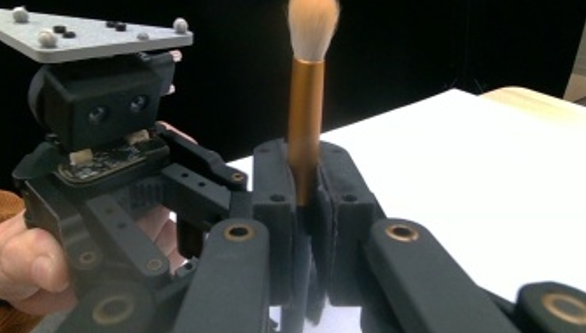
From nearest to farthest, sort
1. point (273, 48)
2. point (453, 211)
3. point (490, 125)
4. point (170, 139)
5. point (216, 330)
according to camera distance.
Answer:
point (216, 330)
point (170, 139)
point (453, 211)
point (490, 125)
point (273, 48)

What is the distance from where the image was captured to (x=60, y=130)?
5.95 inches

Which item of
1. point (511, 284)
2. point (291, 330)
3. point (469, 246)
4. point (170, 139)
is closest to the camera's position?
point (291, 330)

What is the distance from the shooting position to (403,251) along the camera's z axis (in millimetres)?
67

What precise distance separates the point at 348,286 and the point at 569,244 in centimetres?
29.9

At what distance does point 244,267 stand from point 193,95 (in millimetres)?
1032

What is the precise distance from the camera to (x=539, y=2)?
1108 mm

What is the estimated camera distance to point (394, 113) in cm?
53.9

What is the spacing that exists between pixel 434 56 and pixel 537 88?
0.321 meters

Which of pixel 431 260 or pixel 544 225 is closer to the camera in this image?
pixel 431 260

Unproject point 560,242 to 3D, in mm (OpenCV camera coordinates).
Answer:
(204, 58, 309)

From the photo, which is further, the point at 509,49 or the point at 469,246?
the point at 509,49

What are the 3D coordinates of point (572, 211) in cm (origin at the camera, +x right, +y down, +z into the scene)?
(23.0, 3.6, 33.3)

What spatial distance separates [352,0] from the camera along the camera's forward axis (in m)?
1.093

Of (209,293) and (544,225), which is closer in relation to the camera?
(209,293)

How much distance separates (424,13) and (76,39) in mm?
1253

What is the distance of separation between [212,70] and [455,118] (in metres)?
0.708

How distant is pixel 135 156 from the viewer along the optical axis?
0.171 meters

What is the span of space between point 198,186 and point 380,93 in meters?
1.185

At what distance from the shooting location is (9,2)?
0.788 meters

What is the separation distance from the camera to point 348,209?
0.252 ft

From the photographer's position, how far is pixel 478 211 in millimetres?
351

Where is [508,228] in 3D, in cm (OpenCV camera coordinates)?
(17.6, 5.1, 32.8)
